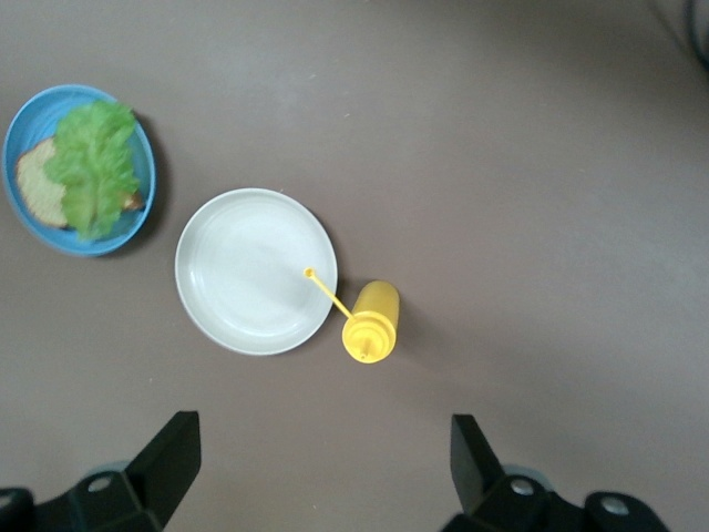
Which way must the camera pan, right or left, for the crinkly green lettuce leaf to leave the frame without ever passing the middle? Right.
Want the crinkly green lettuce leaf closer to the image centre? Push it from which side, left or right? Left.
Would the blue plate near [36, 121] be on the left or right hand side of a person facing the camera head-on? Right.
